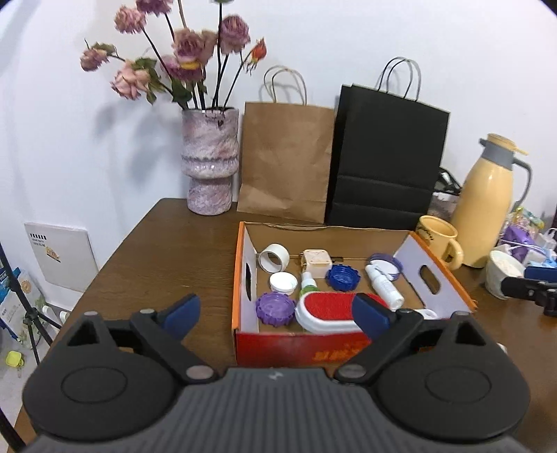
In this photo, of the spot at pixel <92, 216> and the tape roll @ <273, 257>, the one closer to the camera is the tape roll @ <273, 257>.
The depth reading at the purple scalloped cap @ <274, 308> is thirteen inches.
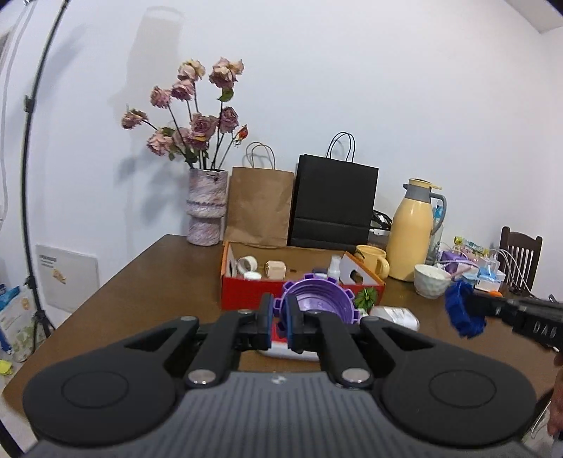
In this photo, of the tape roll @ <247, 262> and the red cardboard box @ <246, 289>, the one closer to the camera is the red cardboard box.
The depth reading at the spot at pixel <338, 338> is three inches.
